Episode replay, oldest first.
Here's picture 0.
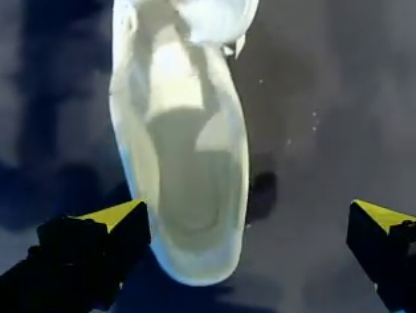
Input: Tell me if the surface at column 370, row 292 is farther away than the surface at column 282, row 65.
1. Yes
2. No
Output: 1
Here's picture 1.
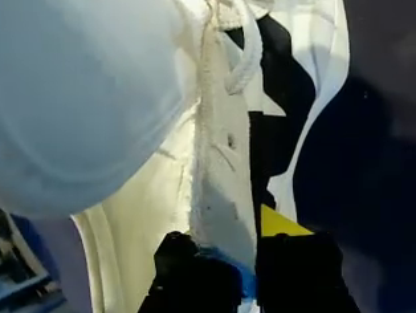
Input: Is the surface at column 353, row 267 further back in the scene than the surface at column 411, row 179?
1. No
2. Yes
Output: 2
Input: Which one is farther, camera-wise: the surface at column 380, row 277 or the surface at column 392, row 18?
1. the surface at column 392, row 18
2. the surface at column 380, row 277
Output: 2
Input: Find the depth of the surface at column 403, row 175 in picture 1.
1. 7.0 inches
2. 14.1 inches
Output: 1
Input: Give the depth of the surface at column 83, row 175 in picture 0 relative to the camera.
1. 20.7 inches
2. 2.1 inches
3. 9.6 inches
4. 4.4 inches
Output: 3
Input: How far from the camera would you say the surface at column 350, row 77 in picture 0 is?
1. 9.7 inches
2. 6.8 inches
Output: 1
